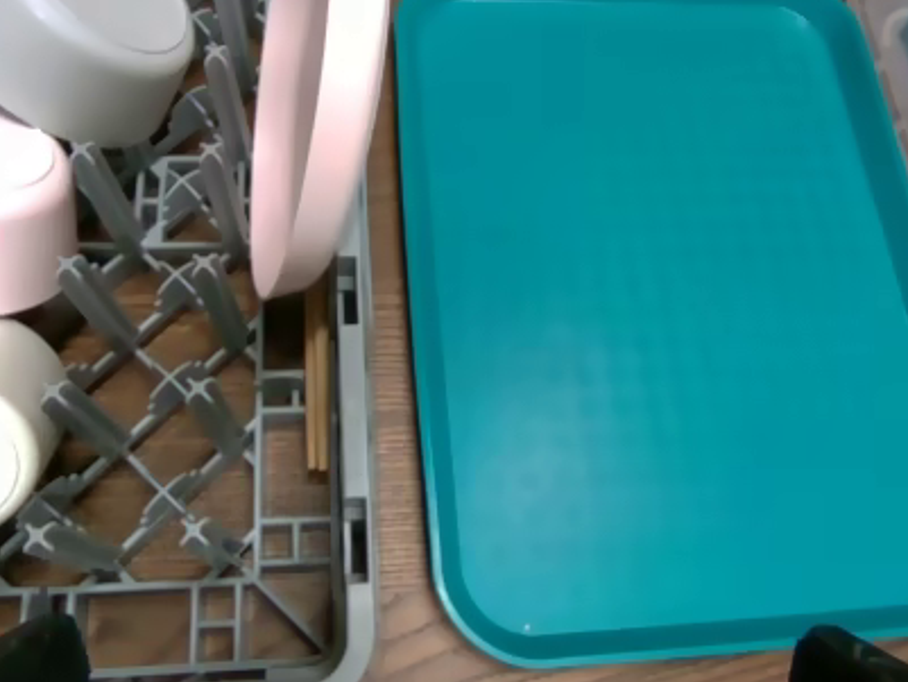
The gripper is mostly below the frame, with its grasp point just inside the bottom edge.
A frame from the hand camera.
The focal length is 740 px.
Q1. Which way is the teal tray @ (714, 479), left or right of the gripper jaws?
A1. Right.

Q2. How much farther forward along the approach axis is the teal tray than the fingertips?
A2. 250 mm.

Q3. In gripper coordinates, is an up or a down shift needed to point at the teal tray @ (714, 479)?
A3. Down.

